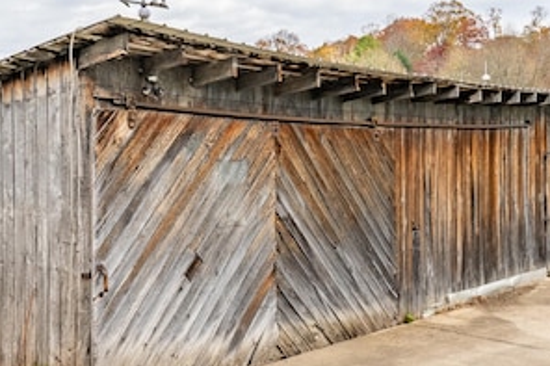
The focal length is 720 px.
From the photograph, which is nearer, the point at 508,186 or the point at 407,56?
the point at 508,186

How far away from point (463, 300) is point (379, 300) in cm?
199

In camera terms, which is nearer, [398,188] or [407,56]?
[398,188]

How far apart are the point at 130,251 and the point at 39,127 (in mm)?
1274

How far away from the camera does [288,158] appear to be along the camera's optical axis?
7161 millimetres

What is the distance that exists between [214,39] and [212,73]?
0.43m

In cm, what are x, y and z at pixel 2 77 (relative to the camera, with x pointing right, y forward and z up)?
(-239, 602, 93)

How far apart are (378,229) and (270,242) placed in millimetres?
1890

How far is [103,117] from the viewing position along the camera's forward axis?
5393mm

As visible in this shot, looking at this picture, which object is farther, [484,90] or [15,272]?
[484,90]

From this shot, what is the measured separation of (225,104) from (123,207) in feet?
4.73

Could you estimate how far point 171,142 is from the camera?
19.5 feet

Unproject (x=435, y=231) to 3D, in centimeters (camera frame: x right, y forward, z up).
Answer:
(198, 948, -59)

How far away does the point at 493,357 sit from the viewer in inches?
286

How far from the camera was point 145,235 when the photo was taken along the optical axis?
575 cm

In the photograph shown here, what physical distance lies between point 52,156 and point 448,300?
5927 mm

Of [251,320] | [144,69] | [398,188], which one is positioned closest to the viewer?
[144,69]

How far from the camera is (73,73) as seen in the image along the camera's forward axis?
209 inches

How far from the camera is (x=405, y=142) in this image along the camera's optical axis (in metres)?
8.93

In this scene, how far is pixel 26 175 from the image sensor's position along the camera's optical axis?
19.3 feet

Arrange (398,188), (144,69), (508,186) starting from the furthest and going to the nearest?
(508,186) → (398,188) → (144,69)

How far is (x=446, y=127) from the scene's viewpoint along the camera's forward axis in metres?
9.73

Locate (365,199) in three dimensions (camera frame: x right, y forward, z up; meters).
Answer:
(0.97, 8.21, -0.17)
